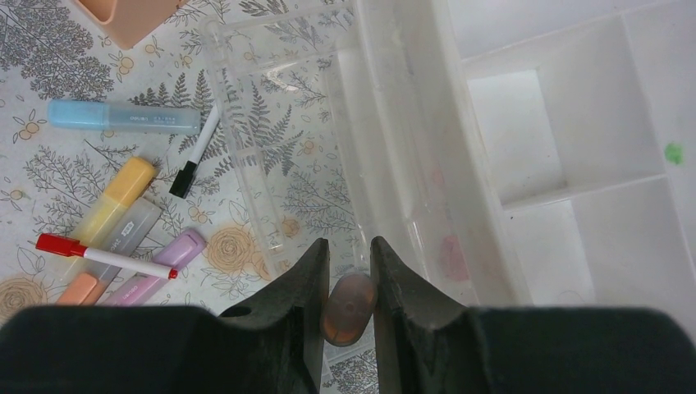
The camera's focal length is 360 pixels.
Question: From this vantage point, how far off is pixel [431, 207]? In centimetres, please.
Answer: I'd say 21.7 centimetres.

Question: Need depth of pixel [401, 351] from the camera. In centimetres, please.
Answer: Approximately 6.7 centimetres.

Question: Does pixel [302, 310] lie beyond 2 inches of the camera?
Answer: yes

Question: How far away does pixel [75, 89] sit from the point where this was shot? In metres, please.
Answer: About 0.312 metres.

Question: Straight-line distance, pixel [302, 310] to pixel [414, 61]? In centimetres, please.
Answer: Just about 13.4 centimetres.

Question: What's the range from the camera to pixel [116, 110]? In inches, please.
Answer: Approximately 11.9 inches.

